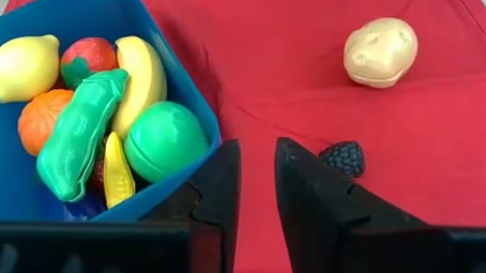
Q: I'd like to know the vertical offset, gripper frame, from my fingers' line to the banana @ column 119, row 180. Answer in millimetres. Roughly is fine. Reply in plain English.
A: Relative to where the jaws point in the wrist view, the banana @ column 119, row 180 is 60 mm down.
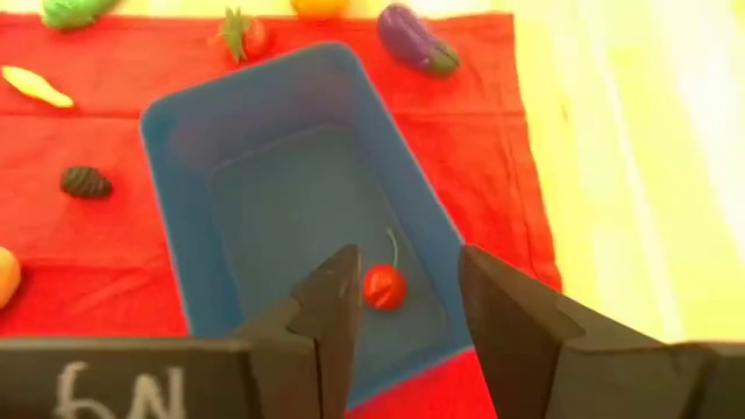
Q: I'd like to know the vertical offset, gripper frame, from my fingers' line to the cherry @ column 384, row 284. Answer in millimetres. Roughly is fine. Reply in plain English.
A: Relative to where the jaws point in the wrist view, the cherry @ column 384, row 284 is 60 mm down.
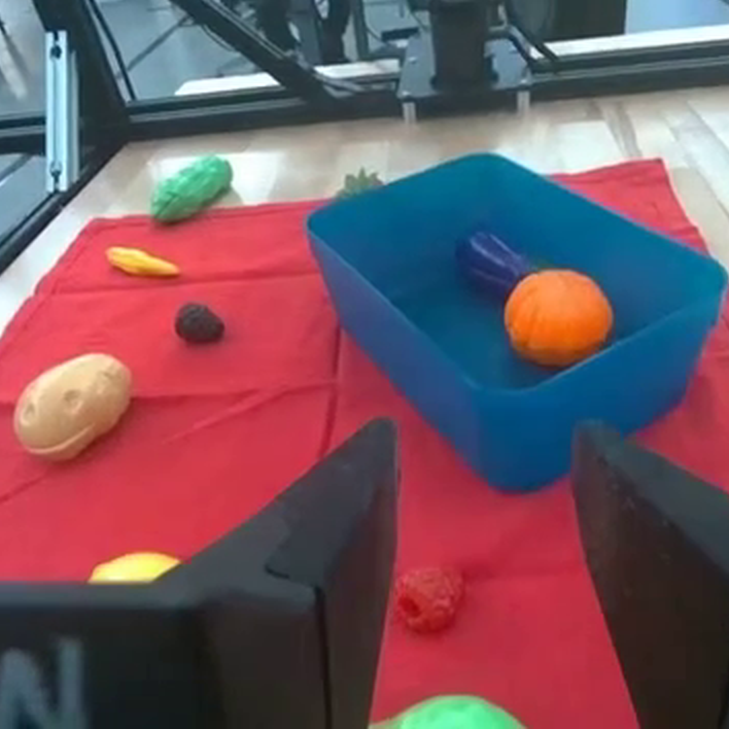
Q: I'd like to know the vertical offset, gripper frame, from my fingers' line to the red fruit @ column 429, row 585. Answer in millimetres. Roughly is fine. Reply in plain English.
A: Relative to where the jaws point in the wrist view, the red fruit @ column 429, row 585 is 107 mm down.
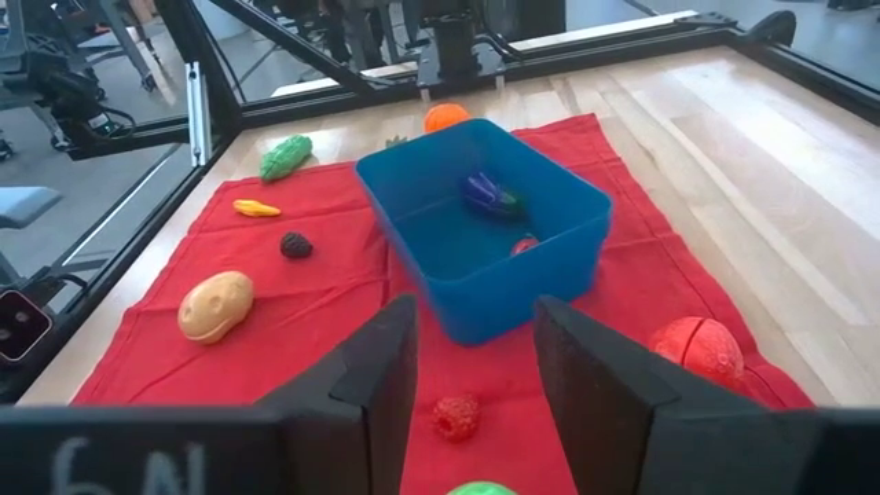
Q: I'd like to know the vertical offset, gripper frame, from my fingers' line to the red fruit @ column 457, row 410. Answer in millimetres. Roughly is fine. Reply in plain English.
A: Relative to where the jaws point in the wrist view, the red fruit @ column 457, row 410 is 113 mm down.
